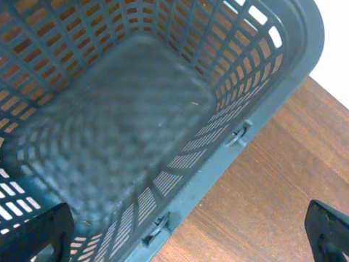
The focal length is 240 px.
**Euclidean distance, fingertips → the basket at (x=277, y=94)?
A) 148 millimeters
B) 1288 millimeters
C) 305 millimeters
D) 626 millimeters**
A

